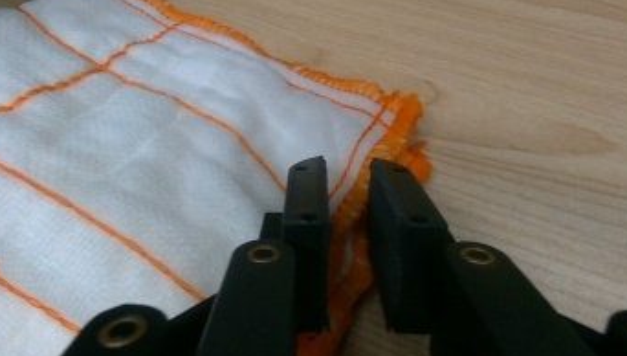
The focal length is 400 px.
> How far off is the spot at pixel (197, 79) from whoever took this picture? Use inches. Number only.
4.9
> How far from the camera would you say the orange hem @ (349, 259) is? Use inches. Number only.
3.6
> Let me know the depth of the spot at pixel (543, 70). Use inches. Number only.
5.1
